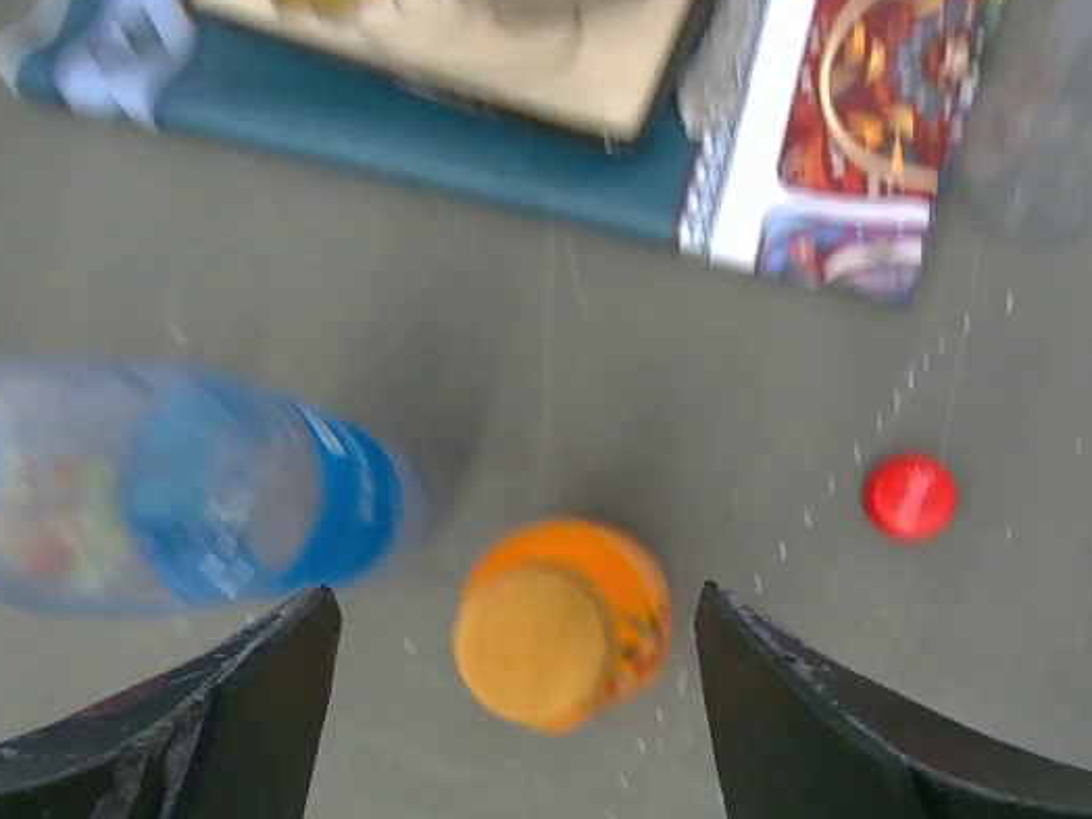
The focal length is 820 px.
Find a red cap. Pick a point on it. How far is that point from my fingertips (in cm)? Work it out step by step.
Where the fingertips would meet: at (516, 605), depth ~ 14.9 cm
Red cap: at (909, 497), depth ~ 28.6 cm
Forward = object depth - fingertip depth = 28.6 - 14.9 = 13.7 cm
Right of the fingertips ~ 13.4 cm
Down from the fingertips ~ -1.9 cm
Total distance = sqrt(forward**2 + right**2 + down**2) = sqrt(13.7**2 + 13.4**2 + (-1.9)**2) = 19.3 cm
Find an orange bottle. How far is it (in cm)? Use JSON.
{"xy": [563, 628], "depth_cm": 19.7}
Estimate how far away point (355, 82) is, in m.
0.336
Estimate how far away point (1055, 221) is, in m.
0.287
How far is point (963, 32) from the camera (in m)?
0.291
